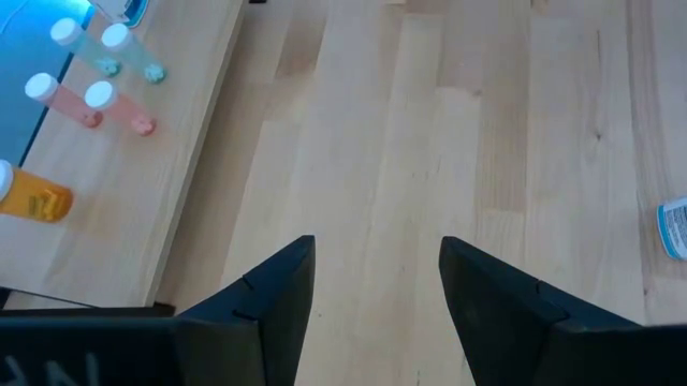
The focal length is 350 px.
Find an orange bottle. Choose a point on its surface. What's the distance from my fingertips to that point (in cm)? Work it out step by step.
Where the fingertips would meet: at (378, 257), depth ≈ 11.0 cm
Orange bottle: at (37, 199), depth ≈ 32.2 cm
Forward = object depth - fingertip depth = 32.2 - 11.0 = 21.2 cm
Right of the fingertips ≈ -30.0 cm
Down from the fingertips ≈ -1.6 cm
Straight-line distance = sqrt(forward^2 + right^2 + down^2) = sqrt(21.2^2 + (-30.0)^2 + (-1.6)^2) = 36.8 cm
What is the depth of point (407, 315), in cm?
31.0
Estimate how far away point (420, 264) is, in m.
0.322
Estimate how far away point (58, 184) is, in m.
0.348
